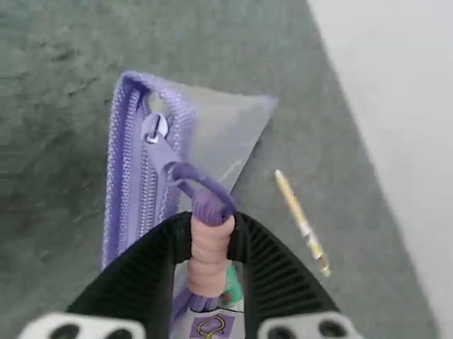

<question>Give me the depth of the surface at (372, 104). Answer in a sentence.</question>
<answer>The image puts the surface at (372, 104) at a depth of 42.1 centimeters.</answer>
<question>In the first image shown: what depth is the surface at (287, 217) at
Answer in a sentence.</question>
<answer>The range from the camera to the surface at (287, 217) is 36.9 centimeters.</answer>
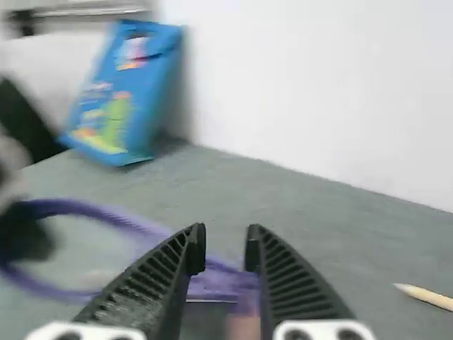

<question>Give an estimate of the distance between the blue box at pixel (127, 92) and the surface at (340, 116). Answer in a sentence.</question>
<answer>The estimated distance from the surface at (340, 116) to the blue box at pixel (127, 92) is 36.0 centimeters.</answer>
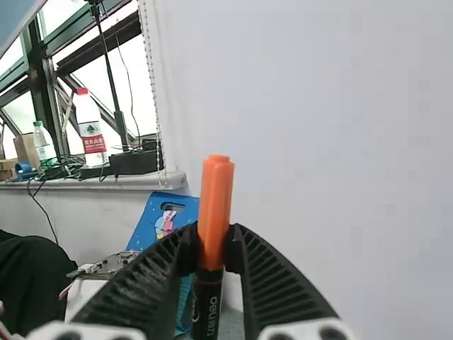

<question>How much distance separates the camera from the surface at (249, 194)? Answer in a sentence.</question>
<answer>The surface at (249, 194) has a depth from the camera of 57.0 centimeters.</answer>
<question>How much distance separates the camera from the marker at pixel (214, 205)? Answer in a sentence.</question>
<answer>The range from the camera to the marker at pixel (214, 205) is 12.5 centimeters.</answer>
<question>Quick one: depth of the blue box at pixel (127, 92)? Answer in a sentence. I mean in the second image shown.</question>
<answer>The camera's distance to the blue box at pixel (127, 92) comes out to 56.4 centimeters.</answer>
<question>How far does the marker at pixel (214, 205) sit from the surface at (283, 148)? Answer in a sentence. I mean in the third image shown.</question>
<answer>A string stretched from the surface at (283, 148) to the marker at pixel (214, 205) would measure 39.8 centimeters.</answer>
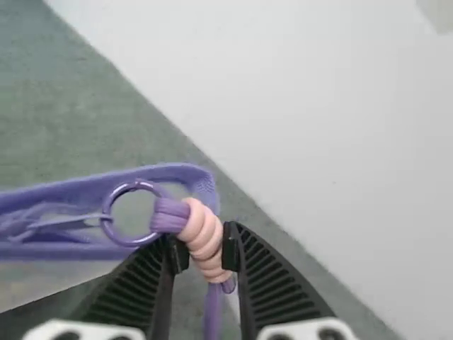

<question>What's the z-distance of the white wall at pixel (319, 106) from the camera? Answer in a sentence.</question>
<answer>The estimated depth of the white wall at pixel (319, 106) from the camera is 42.9 centimeters.</answer>
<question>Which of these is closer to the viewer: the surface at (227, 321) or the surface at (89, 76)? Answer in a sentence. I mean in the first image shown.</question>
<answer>Of the surface at (227, 321) and the surface at (89, 76), the one in front from the camera's view is the surface at (227, 321).</answer>
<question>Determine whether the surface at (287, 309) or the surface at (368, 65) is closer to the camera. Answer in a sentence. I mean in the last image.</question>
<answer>For the surface at (287, 309) versus the surface at (368, 65), closer to the camera is the surface at (287, 309).</answer>
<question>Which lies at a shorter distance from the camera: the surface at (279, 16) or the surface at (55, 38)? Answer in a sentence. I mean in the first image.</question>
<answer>Of the surface at (55, 38) and the surface at (279, 16), the one nearer the lens is the surface at (55, 38).</answer>
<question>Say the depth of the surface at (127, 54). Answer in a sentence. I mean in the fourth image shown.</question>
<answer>Looking through the camera, the surface at (127, 54) is about 49.9 centimeters away.</answer>
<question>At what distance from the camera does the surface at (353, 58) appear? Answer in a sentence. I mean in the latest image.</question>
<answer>The z-distance from the camera to the surface at (353, 58) is 39.2 centimeters.</answer>
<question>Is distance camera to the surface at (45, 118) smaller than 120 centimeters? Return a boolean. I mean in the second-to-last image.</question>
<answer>False</answer>
